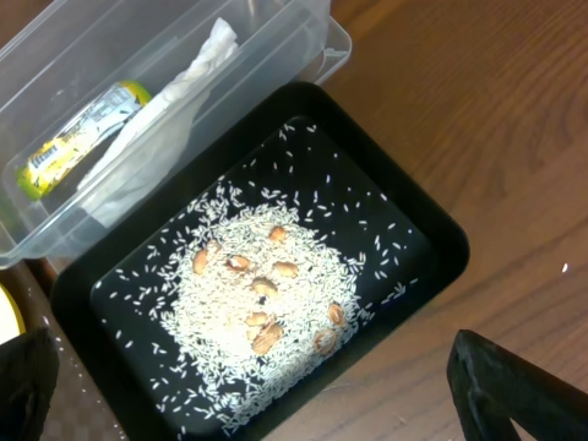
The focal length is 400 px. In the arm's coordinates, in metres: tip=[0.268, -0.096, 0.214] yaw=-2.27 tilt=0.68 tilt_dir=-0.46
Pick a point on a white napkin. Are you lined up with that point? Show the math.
White napkin: pixel (141, 172)
Spot straight below the gripper: (302, 327)
Offset right in the image: about -0.118 m
Offset up in the image: about 0.115 m
Image right, in the arm's axes = (cos(yaw), sin(yaw)) = (cos(-2.27), sin(-2.27)) = (-0.644, -0.765)
Image up, in the arm's axes = (-sin(yaw), cos(yaw)) = (0.765, -0.644)
Move = offset right * image right + offset up * image up = -0.118 * (-0.644, -0.765) + 0.115 * (0.765, -0.644) = (0.164, 0.016) m
New position = tip + move = (0.268, -0.096) + (0.164, 0.016) = (0.432, -0.080) m
Length of the move = sqrt(0.164^2 + 0.016^2) = 0.165 m
Lined up (within 0.02 m)? 0.165 >= 0.02, so no
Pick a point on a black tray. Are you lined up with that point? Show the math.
Black tray: pixel (298, 134)
Spot straight below the gripper: (302, 327)
Offset right in the image: about 0.000 m
Offset up in the image: about 0.158 m
Image right, in the arm's axes = (cos(yaw), sin(yaw)) = (cos(-2.27), sin(-2.27)) = (-0.644, -0.765)
Image up, in the arm's axes = (-sin(yaw), cos(yaw)) = (0.765, -0.644)
Move = offset right * image right + offset up * image up = 0.000 * (-0.644, -0.765) + 0.158 * (0.765, -0.644) = (0.121, -0.102) m
New position = tip + move = (0.268, -0.096) + (0.121, -0.102) = (0.389, -0.198) m
Length of the move = sqrt(0.121^2 + (-0.102)^2) = 0.158 m
Lined up (within 0.02 m)? 0.158 >= 0.02, so no
